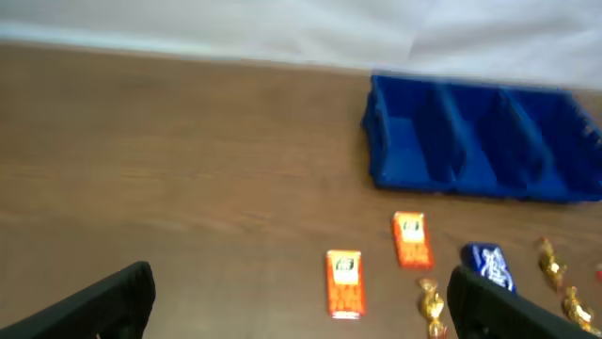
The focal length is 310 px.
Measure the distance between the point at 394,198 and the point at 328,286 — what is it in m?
0.157

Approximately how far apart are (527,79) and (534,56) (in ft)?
0.174

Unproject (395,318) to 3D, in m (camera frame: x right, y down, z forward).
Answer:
(0.103, 0.151, 0.309)

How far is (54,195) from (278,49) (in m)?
0.412

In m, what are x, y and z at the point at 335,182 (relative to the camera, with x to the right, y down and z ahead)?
(0.056, 0.016, 0.416)

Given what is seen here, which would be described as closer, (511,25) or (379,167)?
(379,167)

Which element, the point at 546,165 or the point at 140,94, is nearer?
the point at 546,165

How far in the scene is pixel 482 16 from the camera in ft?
1.624

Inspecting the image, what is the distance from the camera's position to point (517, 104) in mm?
465

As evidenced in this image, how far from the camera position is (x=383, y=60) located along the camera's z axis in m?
0.566

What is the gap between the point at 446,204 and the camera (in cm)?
40.5

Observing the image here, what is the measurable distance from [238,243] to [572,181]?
461mm

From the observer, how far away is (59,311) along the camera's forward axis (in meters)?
0.068

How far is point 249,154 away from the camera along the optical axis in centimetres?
43.4

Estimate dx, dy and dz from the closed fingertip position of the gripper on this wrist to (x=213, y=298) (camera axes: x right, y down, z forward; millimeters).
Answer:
(-82, 94, 213)

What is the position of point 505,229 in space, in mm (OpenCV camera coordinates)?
(271, 76, 388)

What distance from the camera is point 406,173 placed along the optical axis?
1.409 ft

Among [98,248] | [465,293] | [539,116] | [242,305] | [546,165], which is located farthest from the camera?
[539,116]

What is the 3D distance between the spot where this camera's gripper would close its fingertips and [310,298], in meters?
0.241

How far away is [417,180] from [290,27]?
0.337 meters

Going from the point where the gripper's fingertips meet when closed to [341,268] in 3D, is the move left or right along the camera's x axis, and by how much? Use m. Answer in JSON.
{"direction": "right", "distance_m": 0.050}

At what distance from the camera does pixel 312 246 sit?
0.353 metres

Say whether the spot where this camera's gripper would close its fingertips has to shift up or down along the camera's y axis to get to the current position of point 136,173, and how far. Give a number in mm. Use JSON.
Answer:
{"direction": "up", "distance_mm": 31}

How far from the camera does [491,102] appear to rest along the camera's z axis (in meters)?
0.461

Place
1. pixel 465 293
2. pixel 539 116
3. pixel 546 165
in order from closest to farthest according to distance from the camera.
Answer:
pixel 465 293 → pixel 546 165 → pixel 539 116

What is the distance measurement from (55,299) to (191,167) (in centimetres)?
20.0

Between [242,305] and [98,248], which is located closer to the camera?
[242,305]
